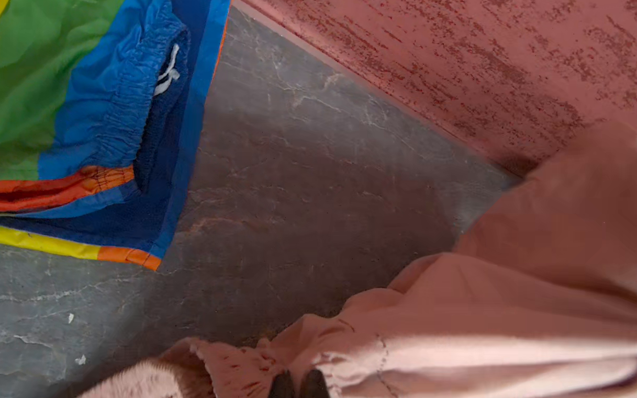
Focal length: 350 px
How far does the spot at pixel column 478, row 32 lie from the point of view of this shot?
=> Around 47.2 cm
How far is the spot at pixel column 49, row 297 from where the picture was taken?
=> Around 24.6 cm
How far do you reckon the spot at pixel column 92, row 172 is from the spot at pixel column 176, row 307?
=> Around 12.1 cm
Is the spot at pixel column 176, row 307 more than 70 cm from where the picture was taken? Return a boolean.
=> False
